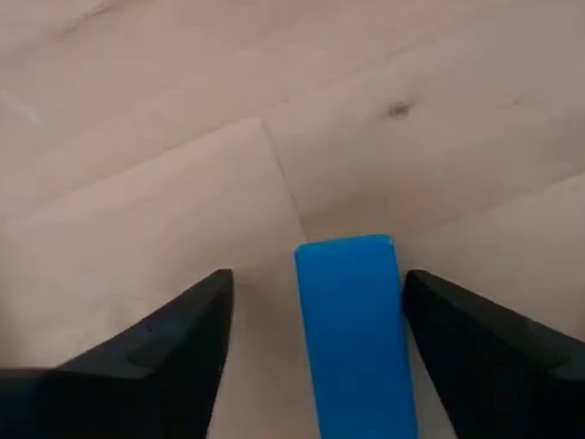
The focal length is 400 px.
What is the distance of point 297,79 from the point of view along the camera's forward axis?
99 mm

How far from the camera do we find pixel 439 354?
8.8 centimetres

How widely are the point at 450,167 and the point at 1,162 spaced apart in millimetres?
122

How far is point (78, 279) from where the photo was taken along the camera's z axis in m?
0.111

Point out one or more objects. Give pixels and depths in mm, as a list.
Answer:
- blue block (350,329): 88 mm

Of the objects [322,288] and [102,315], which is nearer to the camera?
[322,288]

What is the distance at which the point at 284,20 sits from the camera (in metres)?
0.098

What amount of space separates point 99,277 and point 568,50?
0.132 m

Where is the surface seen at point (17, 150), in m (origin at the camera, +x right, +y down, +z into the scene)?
(-0.078, -0.019, 0.109)

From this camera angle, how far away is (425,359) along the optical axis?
0.094 meters

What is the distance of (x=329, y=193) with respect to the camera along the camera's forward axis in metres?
0.101

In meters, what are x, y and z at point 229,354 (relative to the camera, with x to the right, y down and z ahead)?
(-0.017, 0.037, 0.107)

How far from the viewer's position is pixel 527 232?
0.097 m

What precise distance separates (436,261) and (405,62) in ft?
0.161

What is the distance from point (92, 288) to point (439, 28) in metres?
0.114

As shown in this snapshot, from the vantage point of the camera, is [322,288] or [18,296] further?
[18,296]

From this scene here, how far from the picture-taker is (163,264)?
0.107m
